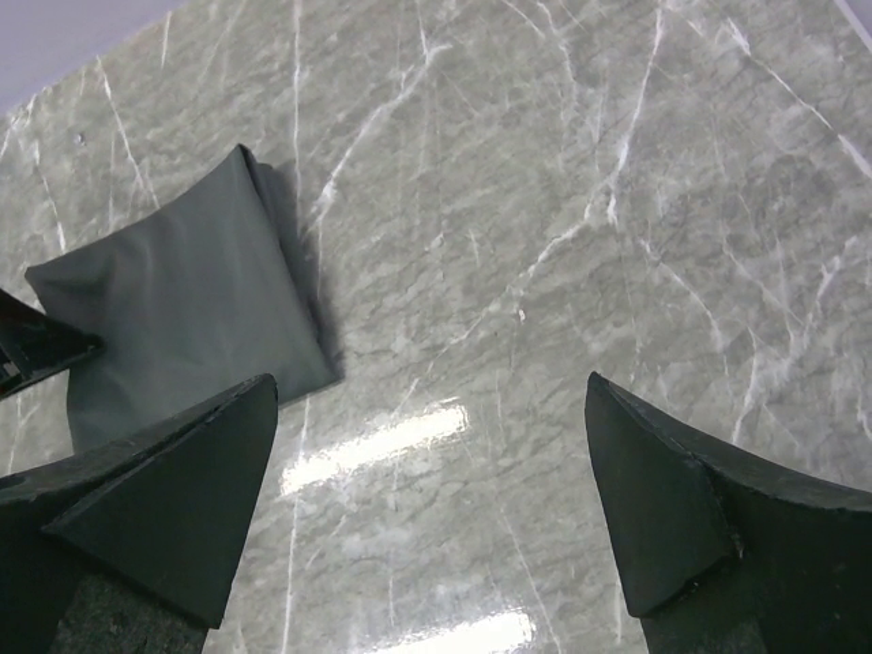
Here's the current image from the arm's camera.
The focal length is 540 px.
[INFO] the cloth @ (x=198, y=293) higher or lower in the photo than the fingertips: higher
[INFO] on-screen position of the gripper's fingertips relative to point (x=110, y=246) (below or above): below
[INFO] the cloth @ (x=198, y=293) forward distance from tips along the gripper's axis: 0.213 m
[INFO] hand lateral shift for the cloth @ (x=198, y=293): 0.198 m left
